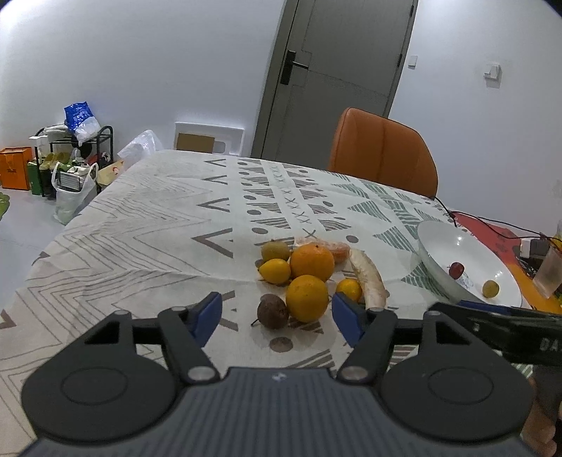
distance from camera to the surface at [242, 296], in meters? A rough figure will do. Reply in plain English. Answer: Along the camera's viewing axis, the surface at [242, 296] is 0.22 m out.
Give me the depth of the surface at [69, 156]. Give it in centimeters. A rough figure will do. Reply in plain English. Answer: The surface at [69, 156] appears at a camera distance of 129 cm.
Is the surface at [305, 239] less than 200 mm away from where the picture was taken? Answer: No
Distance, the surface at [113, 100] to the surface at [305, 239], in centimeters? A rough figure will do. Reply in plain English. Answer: The surface at [113, 100] and the surface at [305, 239] are 175 cm apart.
